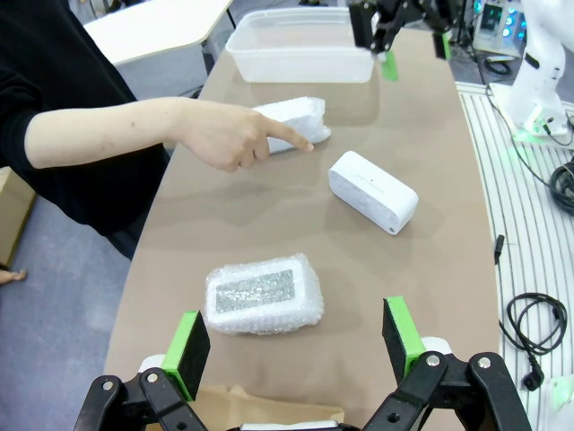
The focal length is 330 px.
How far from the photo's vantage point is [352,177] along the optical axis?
0.460 meters

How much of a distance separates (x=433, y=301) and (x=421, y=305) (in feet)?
0.063

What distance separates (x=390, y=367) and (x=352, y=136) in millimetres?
406

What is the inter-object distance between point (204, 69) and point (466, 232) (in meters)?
2.291

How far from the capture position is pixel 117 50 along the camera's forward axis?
962mm

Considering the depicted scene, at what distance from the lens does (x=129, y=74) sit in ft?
7.922

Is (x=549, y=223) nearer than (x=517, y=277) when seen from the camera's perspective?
No

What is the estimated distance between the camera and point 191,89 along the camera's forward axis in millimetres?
2124

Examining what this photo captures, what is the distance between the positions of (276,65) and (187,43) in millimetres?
427

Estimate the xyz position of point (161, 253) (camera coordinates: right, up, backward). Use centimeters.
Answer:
(-21.8, -5.6, -52.4)

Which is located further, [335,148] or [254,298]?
[335,148]

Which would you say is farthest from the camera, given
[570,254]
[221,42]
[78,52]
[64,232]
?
[64,232]

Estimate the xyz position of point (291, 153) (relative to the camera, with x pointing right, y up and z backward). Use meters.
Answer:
(0.002, 0.122, -0.588)

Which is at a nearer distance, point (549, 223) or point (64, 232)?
point (549, 223)

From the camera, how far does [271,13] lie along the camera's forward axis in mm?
695

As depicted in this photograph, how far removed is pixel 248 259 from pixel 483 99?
0.804m

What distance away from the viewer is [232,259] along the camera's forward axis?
1.649 feet

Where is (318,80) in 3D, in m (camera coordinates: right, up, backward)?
(0.063, 0.307, -0.667)

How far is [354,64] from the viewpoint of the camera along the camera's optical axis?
0.603 meters

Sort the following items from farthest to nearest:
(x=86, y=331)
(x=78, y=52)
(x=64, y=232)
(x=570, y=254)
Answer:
(x=64, y=232)
(x=86, y=331)
(x=570, y=254)
(x=78, y=52)

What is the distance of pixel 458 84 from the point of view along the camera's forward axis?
82.1cm

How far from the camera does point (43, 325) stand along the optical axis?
59.10 inches

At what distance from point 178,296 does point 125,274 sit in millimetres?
1330
